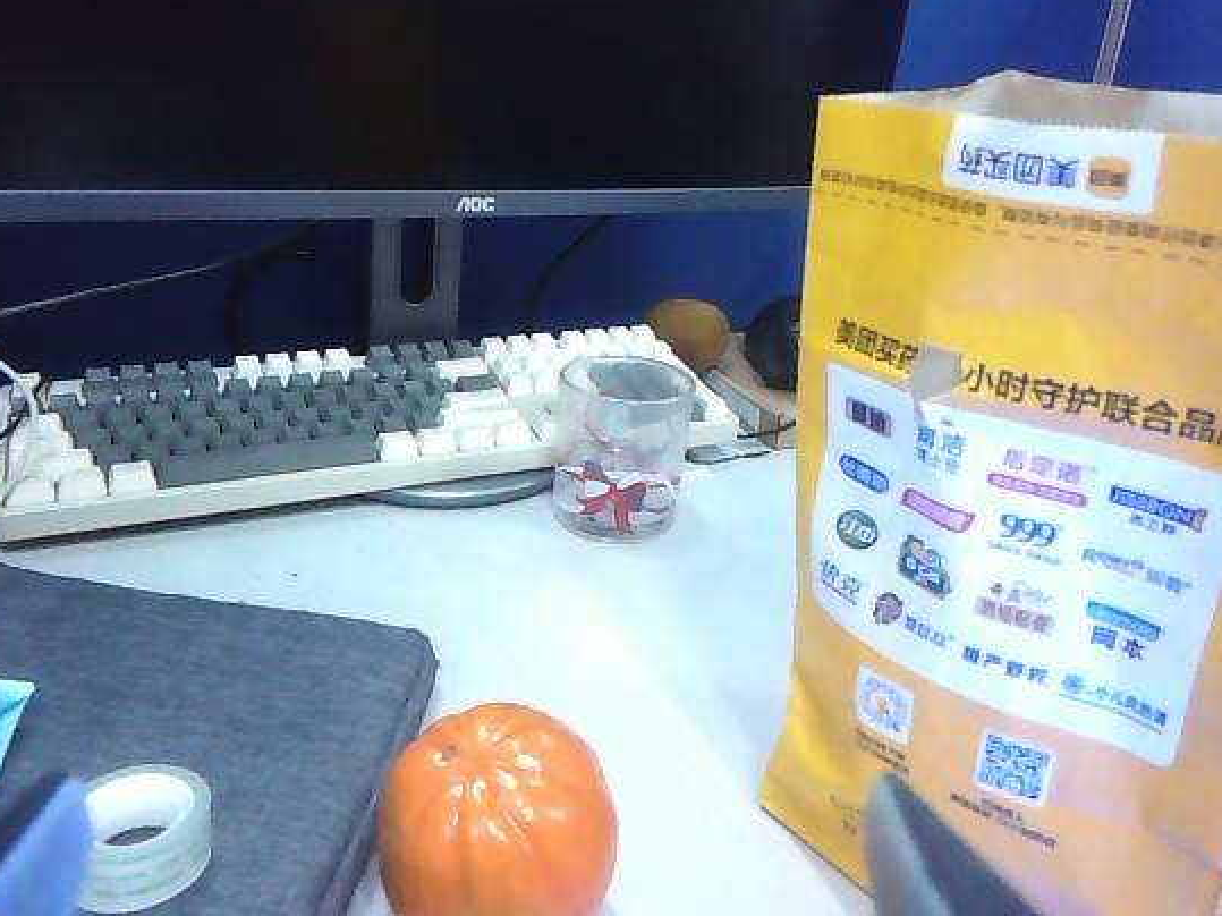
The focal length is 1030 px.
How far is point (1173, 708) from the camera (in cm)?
26.5
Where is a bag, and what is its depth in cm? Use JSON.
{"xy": [1041, 506], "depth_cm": 27.2}
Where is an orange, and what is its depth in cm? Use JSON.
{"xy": [495, 817], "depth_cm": 30.5}
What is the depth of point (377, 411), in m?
0.63
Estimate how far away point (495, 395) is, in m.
0.67
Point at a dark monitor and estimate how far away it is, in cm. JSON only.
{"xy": [350, 23], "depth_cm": 53.7}
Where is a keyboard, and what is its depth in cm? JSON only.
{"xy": [325, 425], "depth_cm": 60.7}
